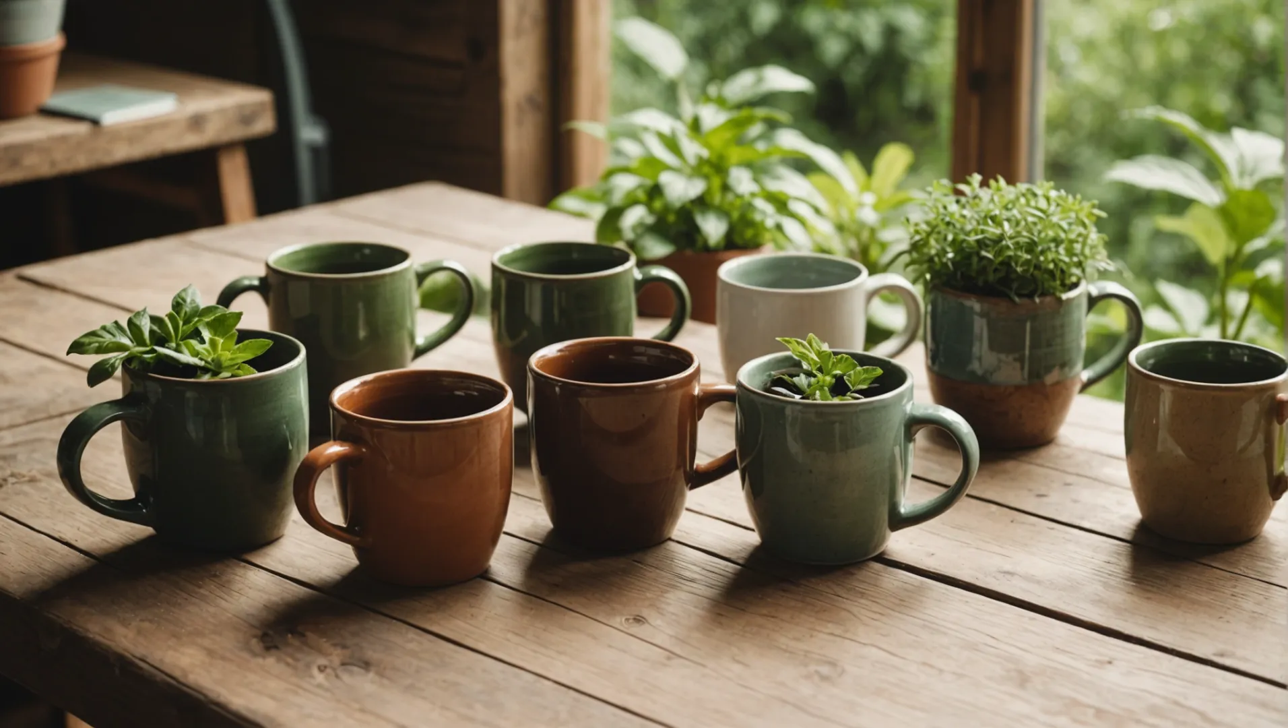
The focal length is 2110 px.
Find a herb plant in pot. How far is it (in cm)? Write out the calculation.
Pixel: (702, 175)
Edge pixels: (643, 312), (748, 70)
Size in pixels = sqrt((748 - 643)**2 + (312 - 70)**2) = 264 px
Physical size ~ 16.9 cm
Distance = focal length * physical size / size in pixels = 2110 * 16.9 / 264 = 135.1 cm
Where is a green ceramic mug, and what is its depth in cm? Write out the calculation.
Pixel: (351, 309)
Edge pixels: (219, 305), (469, 315)
Size in pixels = sqrt((469 - 219)**2 + (315 - 305)**2) = 250 px
Physical size ~ 12.8 cm
Distance = focal length * physical size / size in pixels = 2110 * 12.8 / 250 = 108.0 cm
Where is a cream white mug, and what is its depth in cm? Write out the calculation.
Pixel: (804, 305)
Edge pixels: (717, 307), (920, 302)
Size in pixels = sqrt((920 - 717)**2 + (307 - 302)**2) = 203 px
Physical size ~ 10.7 cm
Distance = focal length * physical size / size in pixels = 2110 * 10.7 / 203 = 111.2 cm
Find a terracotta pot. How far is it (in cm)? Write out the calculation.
Pixel: (693, 280)
Edge pixels: (640, 313), (762, 249)
Size in pixels = sqrt((762 - 640)**2 + (313 - 249)**2) = 138 px
Physical size ~ 8.6 cm
Distance = focal length * physical size / size in pixels = 2110 * 8.6 / 138 = 131.5 cm
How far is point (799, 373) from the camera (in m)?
0.959
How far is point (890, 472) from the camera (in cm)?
93.5
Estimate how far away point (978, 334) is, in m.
1.049
